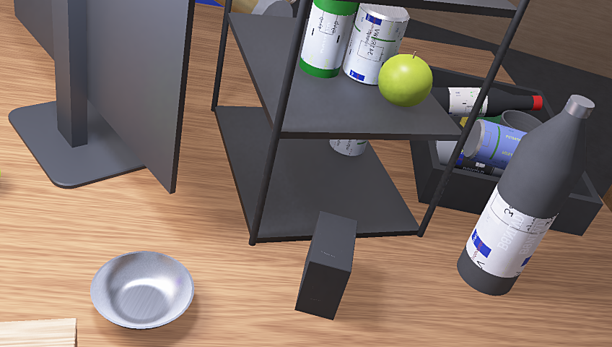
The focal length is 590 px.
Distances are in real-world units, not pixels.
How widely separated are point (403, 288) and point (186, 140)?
17.47 inches

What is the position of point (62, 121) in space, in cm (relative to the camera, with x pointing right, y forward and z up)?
(-38.0, 92.0, 8.1)

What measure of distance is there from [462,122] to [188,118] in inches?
22.77

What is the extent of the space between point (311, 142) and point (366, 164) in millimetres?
109

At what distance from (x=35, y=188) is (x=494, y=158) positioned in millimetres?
732

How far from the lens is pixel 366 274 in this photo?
85.2cm

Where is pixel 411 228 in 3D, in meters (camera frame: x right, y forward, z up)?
(0.169, 0.940, -0.087)

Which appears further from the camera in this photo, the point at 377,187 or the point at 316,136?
the point at 377,187

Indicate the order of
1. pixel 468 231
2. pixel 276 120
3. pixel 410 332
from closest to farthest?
pixel 276 120
pixel 410 332
pixel 468 231

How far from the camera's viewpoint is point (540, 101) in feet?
3.940

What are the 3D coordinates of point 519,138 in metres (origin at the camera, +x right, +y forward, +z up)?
(0.366, 1.012, 0.060)

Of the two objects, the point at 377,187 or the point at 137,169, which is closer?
the point at 137,169

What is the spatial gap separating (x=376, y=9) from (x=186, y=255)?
436 mm

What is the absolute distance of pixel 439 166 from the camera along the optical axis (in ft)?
3.214

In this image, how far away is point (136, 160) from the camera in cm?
92.9

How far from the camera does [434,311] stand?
82.2 cm

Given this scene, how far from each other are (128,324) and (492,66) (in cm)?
55.5

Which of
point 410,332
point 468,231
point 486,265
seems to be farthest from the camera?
point 468,231

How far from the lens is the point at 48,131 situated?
93.9 centimetres

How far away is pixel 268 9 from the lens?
114.1cm

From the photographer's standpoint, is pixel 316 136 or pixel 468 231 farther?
pixel 468 231

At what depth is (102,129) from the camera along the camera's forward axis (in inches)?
38.34

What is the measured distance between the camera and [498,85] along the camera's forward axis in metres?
1.301
